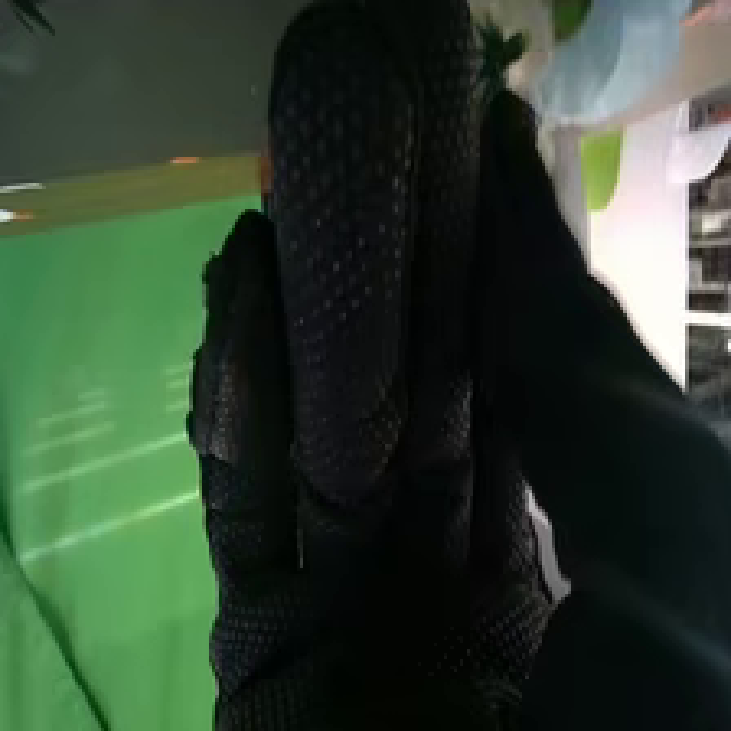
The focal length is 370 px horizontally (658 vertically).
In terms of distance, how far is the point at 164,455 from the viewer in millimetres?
1151

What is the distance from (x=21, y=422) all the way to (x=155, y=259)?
1.439 feet

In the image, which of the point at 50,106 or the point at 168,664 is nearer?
the point at 50,106

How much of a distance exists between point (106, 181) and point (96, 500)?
1115 millimetres

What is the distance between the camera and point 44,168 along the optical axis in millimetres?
207

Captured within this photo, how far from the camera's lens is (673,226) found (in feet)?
8.09

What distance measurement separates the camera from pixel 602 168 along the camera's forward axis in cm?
256.3

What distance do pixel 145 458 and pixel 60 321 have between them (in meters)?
0.32

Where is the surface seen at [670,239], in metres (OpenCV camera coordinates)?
(2.046, -0.472, 2.480)

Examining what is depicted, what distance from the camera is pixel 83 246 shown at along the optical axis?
1058mm

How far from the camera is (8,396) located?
102.4 cm

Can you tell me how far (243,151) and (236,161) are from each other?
17 mm

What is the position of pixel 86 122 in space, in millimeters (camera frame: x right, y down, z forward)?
(-134, -64, 173)

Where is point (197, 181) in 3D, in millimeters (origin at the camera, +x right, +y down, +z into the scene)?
(-141, -84, 302)

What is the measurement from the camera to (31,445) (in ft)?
3.43

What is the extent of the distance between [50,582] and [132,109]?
1.30 m

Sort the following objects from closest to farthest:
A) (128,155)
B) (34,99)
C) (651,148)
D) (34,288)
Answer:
(34,99)
(128,155)
(34,288)
(651,148)

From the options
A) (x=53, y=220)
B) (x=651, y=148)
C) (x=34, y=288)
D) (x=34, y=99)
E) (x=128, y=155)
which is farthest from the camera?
(x=651, y=148)

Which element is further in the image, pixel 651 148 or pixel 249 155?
pixel 651 148

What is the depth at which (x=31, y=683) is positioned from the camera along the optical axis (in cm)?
107.6

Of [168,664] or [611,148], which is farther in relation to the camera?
[611,148]

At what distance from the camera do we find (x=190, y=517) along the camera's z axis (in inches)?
46.62

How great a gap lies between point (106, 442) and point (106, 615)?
0.31 meters
